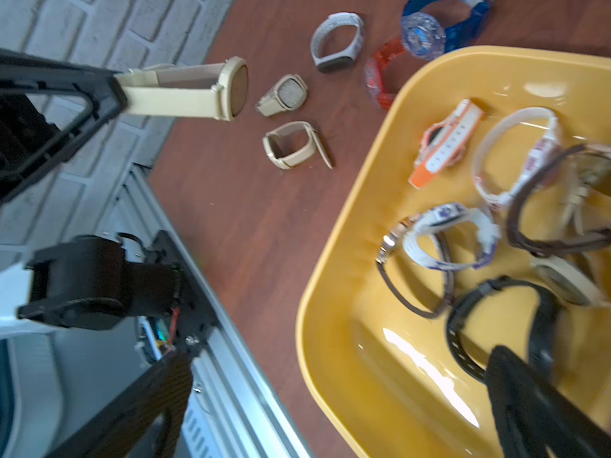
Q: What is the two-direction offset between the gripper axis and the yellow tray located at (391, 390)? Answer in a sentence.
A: For the TCP to aim directly at the yellow tray, the required in-plane correction is 3.7cm right and 14.1cm down.
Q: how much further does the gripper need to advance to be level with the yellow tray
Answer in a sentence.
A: Depth-wise, along the approach, the yellow tray lies in front of the fingers by 8.3cm.
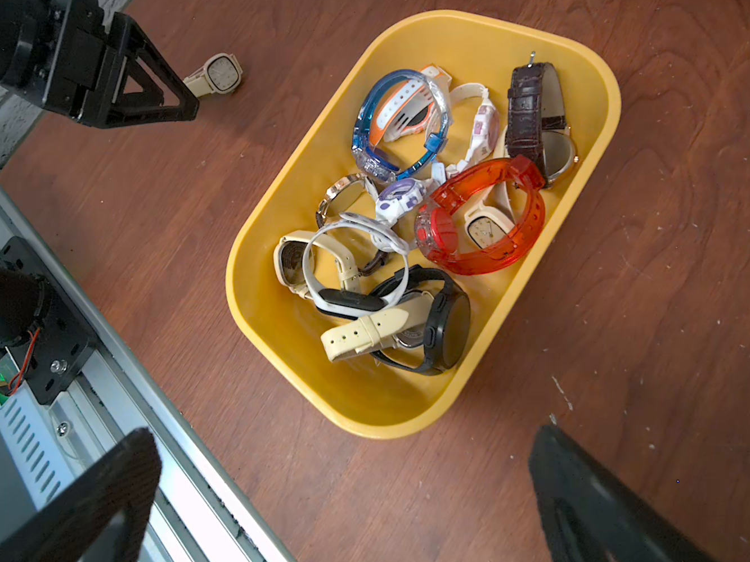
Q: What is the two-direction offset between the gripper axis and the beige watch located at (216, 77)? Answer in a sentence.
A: For the TCP to aim directly at the beige watch located at (216, 77), the required in-plane correction is 14.1cm left and 5.0cm up.
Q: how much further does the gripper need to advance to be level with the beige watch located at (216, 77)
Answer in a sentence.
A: Depth-wise, along the approach, the beige watch located at (216, 77) lies in front of the fingers by 35.4cm.
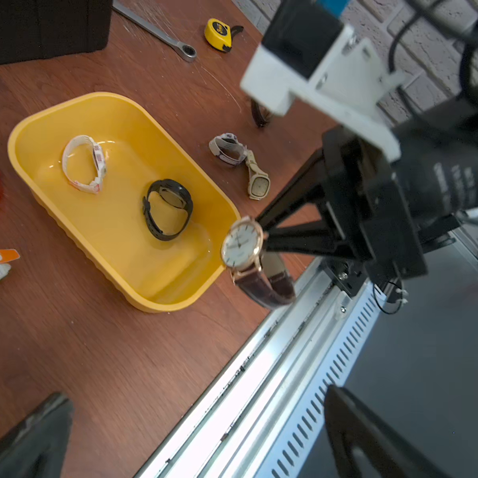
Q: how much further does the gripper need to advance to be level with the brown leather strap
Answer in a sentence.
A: Depth-wise, along the approach, the brown leather strap lies in front of the fingers by 9.2cm.
